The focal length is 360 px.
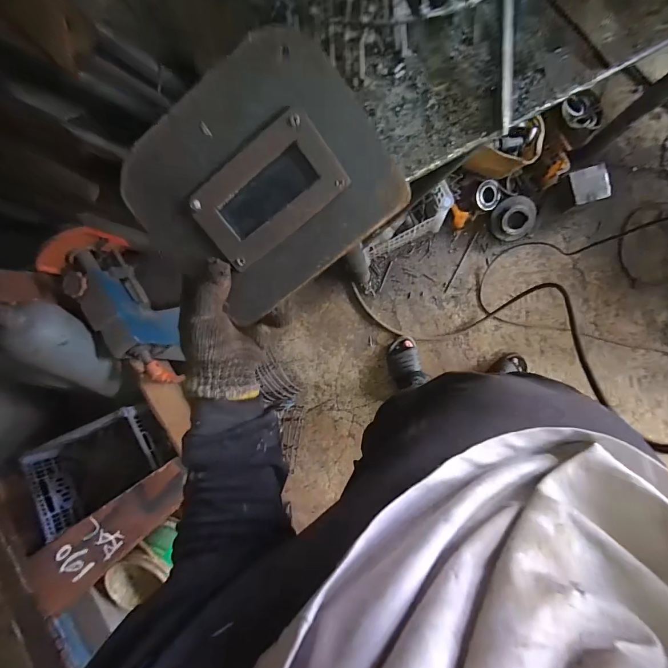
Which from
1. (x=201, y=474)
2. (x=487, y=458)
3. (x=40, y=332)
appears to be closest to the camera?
(x=487, y=458)

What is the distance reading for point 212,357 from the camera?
0.342 metres

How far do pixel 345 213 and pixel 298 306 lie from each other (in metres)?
0.983

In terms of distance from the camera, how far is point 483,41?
1.181 ft

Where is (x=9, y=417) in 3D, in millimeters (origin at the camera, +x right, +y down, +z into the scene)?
(-1033, 266, 1136)

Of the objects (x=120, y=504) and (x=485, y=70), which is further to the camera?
(x=120, y=504)

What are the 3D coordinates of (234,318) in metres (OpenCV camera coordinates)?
(-0.103, -0.016, 0.369)

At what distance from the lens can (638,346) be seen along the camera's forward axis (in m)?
1.151

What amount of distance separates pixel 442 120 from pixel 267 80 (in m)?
0.181

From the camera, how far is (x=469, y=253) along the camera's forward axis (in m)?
1.197

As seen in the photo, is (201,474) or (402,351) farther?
(402,351)

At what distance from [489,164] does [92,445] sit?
1.554m

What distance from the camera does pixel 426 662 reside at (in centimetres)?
12.3

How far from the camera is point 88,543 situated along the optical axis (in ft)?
2.493

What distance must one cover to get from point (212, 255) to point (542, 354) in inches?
46.44

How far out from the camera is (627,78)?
3.581 feet

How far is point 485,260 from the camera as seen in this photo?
47.02 inches

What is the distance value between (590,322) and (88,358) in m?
1.524

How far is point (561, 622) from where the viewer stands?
143 mm

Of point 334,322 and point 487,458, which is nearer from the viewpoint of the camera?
point 487,458

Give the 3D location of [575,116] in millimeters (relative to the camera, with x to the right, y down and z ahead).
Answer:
(706, -635, 1045)

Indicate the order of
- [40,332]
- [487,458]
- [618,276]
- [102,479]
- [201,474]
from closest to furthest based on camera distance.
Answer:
[487,458] < [201,474] < [40,332] < [618,276] < [102,479]

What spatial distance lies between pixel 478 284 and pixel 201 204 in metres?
1.072
